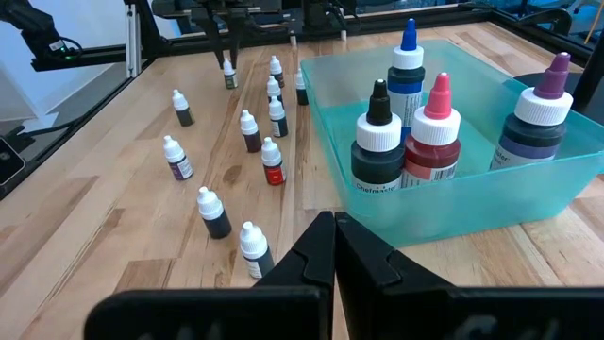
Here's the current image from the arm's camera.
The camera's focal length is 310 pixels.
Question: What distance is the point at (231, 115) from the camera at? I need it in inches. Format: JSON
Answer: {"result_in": 16.6}

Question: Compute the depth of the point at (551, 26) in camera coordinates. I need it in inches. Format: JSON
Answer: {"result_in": 20.5}

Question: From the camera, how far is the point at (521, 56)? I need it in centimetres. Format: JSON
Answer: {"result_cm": 48.0}

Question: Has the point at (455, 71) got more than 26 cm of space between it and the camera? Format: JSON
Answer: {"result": true}

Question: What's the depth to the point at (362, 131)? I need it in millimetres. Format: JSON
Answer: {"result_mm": 189}

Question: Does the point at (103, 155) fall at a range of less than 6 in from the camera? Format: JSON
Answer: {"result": false}

